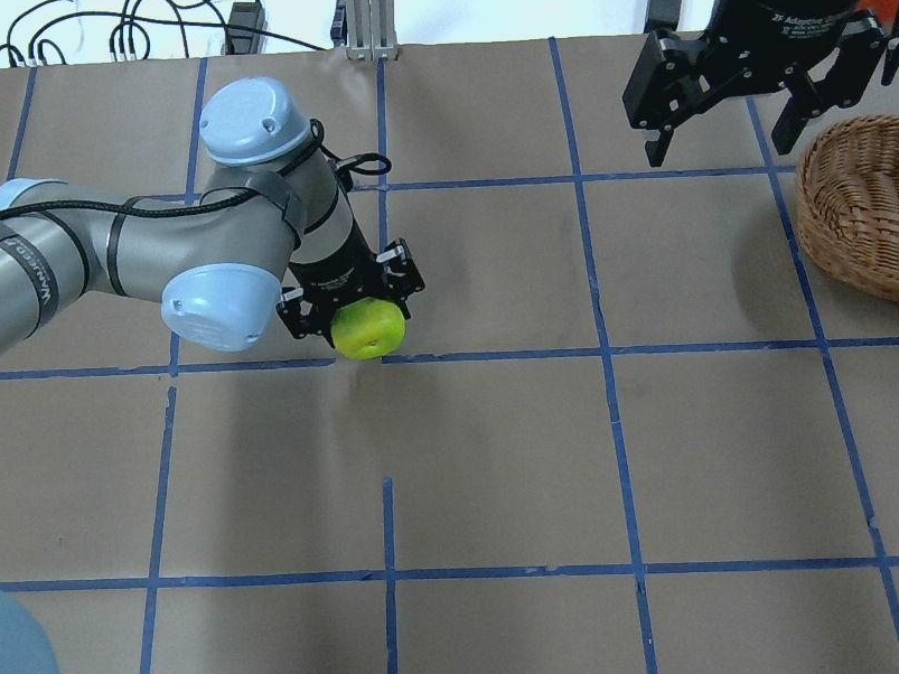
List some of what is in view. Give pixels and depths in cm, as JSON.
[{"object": "black cables bundle", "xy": [128, 26], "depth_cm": 118.5}]
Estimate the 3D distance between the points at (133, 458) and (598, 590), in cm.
50.5
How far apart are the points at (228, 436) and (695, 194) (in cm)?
62.7
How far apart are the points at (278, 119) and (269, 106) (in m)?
0.011
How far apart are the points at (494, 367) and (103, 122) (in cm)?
62.0
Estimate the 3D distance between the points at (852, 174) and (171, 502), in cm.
87.6
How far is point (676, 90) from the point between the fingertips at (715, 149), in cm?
6.9
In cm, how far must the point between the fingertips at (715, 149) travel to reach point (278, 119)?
31.8
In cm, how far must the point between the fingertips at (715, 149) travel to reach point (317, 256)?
32.1
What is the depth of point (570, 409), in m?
0.848
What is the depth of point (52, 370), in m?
0.902
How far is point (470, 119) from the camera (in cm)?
102.2
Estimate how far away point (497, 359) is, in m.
0.874
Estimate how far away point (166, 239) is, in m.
0.547
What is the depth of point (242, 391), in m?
0.876
